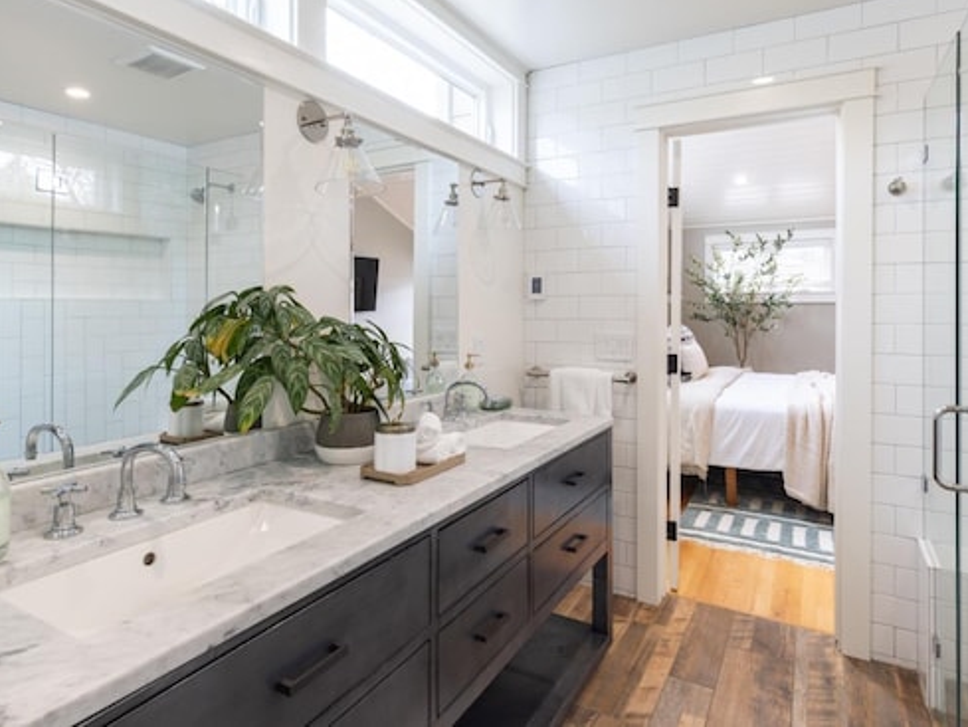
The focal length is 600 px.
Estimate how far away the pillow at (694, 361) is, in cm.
511.9
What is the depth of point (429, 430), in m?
1.616
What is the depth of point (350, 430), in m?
1.626
